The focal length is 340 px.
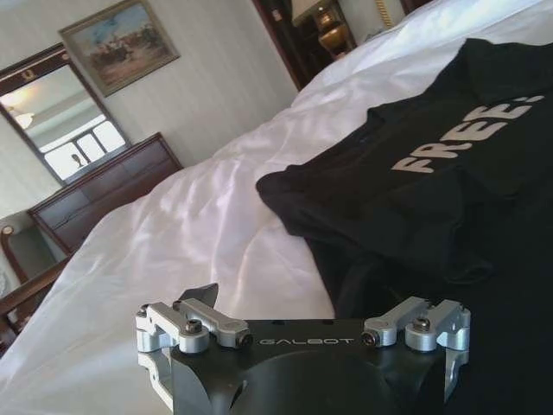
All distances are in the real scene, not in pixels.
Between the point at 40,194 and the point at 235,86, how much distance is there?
2080 millimetres

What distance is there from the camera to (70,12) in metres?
2.886

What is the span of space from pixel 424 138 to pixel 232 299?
0.266 m

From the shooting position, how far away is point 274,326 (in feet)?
0.477

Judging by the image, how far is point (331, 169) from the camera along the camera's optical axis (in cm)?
38.6

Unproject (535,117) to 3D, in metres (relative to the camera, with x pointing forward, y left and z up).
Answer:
(0.304, -0.232, 0.085)

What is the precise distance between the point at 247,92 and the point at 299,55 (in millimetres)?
675

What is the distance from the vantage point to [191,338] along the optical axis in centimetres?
12.6

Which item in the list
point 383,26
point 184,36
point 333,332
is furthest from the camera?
point 184,36

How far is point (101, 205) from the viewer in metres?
2.723

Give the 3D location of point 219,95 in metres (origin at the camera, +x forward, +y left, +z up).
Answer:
(3.470, 0.592, 1.187)

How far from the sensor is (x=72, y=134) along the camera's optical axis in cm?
297.6

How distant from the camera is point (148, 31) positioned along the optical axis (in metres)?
3.132

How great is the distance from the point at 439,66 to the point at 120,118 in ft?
10.186

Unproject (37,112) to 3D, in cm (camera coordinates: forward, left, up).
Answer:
(285.2, 202.8, 83.7)

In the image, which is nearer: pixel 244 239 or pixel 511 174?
pixel 511 174

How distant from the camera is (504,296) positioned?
17.9 cm

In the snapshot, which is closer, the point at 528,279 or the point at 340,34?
the point at 528,279

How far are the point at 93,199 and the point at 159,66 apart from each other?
141.9 cm

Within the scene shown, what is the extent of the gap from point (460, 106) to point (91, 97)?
3.319m

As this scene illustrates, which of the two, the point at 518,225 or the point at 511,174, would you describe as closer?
the point at 518,225

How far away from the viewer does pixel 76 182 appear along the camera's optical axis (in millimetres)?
2637

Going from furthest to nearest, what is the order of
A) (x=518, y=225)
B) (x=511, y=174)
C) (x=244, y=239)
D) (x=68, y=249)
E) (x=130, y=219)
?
(x=68, y=249) > (x=130, y=219) > (x=244, y=239) > (x=511, y=174) > (x=518, y=225)
